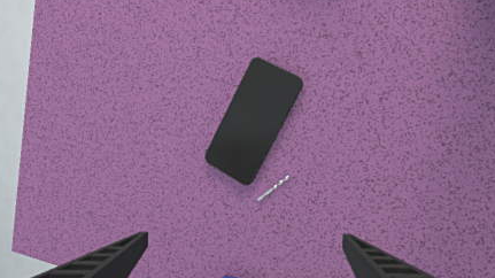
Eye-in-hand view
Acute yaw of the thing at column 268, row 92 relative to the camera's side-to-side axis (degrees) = 62°
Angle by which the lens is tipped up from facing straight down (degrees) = 18°
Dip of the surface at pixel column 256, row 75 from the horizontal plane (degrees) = 0°
